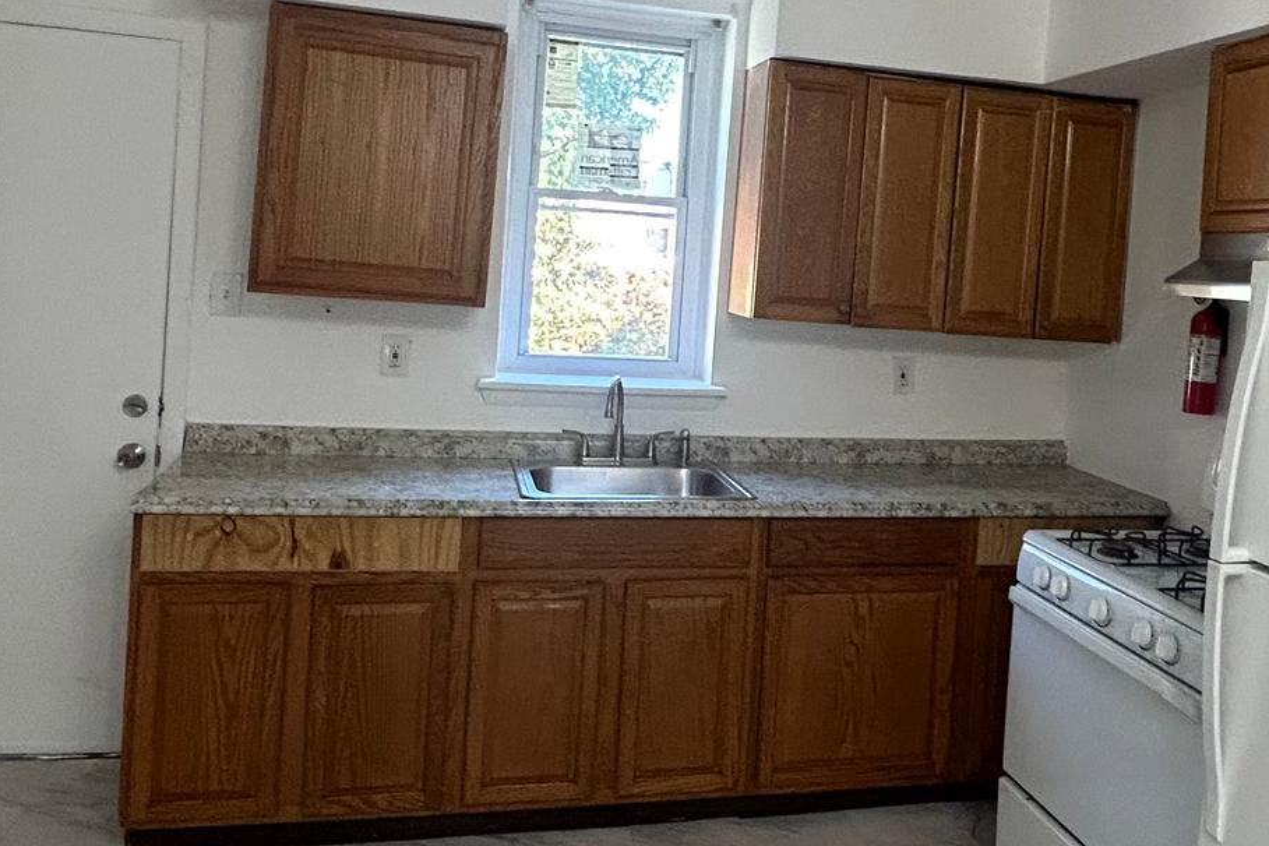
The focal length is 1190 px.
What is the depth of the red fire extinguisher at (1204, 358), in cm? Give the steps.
Endpoints: (1212, 301), (1197, 415)
Real size ~ 32.1 cm
Size in pixels = sqrt((1212 - 1197)**2 + (415 - 301)**2) = 115 px
Distance from the camera = focal length * real size / size in pixels = 1190 * 32.1 / 115 = 332.2 cm
